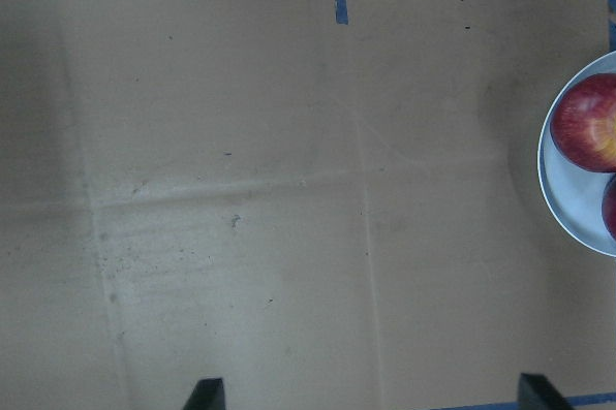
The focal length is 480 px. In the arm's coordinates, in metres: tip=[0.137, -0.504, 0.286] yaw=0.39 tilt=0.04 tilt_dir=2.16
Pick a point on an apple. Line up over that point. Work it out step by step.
Apple: at (607, 117)
Where the gripper would land: (351, 258)
Gap right in the picture: about 0.192 m
Gap up in the picture: about 0.116 m
Picture right, in the arm's axes = (cos(yaw), sin(yaw)) = (cos(0.39), sin(0.39)) = (0.925, 0.380)
Picture up, in the arm's axes = (-sin(yaw), cos(yaw)) = (-0.380, 0.925)
Move = gap right * picture right + gap up * picture up = 0.192 * (0.925, 0.380) + 0.116 * (-0.380, 0.925) = (0.134, 0.180) m
Target = tip + move = (0.137, -0.504) + (0.134, 0.180) = (0.271, -0.324) m
Length of the move = sqrt(0.134^2 + 0.180^2) = 0.224 m
Lined up before moving (within 0.02 m)? 0.224 >= 0.02, so no
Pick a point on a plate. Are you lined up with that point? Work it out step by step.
Plate: at (573, 191)
Where the gripper would land: (351, 258)
Gap right in the picture: about 0.199 m
Gap up in the picture: about 0.059 m
Picture right, in the arm's axes = (cos(yaw), sin(yaw)) = (cos(0.39), sin(0.39)) = (0.925, 0.380)
Picture up, in the arm's axes = (-sin(yaw), cos(yaw)) = (-0.380, 0.925)
Move = gap right * picture right + gap up * picture up = 0.199 * (0.925, 0.380) + 0.059 * (-0.380, 0.925) = (0.162, 0.130) m
Target = tip + move = (0.137, -0.504) + (0.162, 0.130) = (0.299, -0.374) m
Length of the move = sqrt(0.162^2 + 0.130^2) = 0.208 m
Lined up (within 0.02 m)? 0.208 >= 0.02, so no
